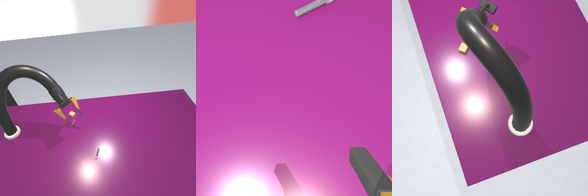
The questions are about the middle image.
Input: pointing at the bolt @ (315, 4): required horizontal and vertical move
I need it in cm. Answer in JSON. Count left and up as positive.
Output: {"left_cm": -4.2, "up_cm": 10.8}
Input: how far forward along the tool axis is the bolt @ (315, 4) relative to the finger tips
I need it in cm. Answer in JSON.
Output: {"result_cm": 18.6}
